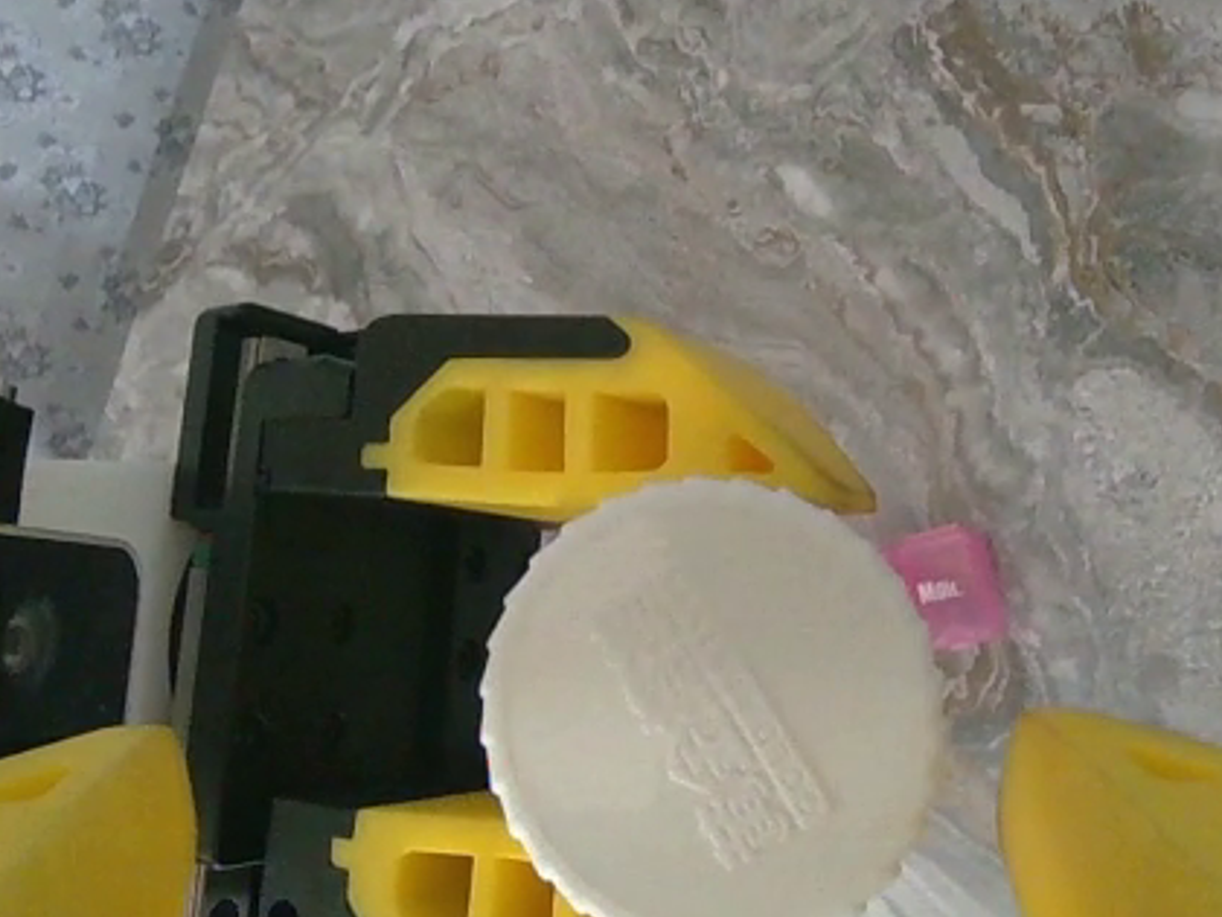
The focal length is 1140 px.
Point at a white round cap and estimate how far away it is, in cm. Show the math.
Position in the image: (711, 688)
Edge pixels: (483, 732), (937, 707)
Apparent size = √((937 − 483)² + (732 − 707)²) = 455 px
Actual size ≈ 4.0 cm
Depth = focal length × actual size ÷ apparent size = 1140 × 4.0 ÷ 455 = 10.0 cm
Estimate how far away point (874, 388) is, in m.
0.444
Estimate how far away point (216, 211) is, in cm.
70.9
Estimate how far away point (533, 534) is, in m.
0.206
